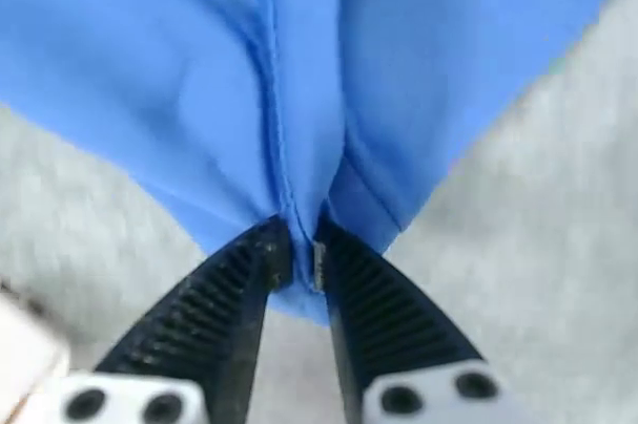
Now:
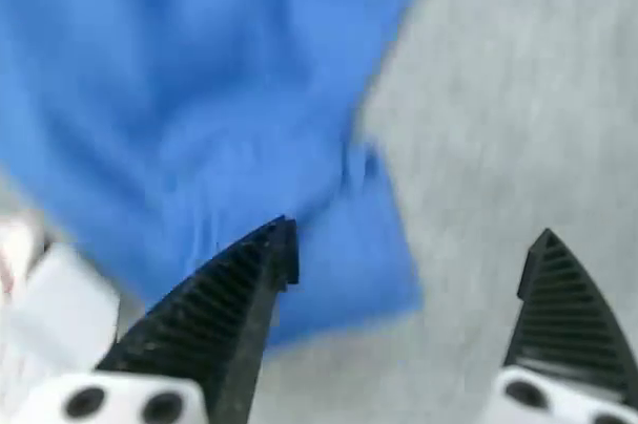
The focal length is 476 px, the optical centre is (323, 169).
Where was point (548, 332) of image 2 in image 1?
on the gripper
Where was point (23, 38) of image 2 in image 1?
out of view
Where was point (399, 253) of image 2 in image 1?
hidden
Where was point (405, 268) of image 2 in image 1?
hidden
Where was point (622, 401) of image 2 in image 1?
on the gripper
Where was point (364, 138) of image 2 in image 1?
hidden
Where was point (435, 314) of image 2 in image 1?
hidden
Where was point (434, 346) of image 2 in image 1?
hidden
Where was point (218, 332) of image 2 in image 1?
on the gripper
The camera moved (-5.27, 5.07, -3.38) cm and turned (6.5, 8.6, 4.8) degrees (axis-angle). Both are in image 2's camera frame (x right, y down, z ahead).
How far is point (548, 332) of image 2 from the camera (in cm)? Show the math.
Same point in image 1: it moves with the camera, so can't triangulate
Depth ≈ 9.2 cm
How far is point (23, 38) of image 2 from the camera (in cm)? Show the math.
Same point in image 1: out of view, so can't triangulate
Depth ≈ 19.5 cm
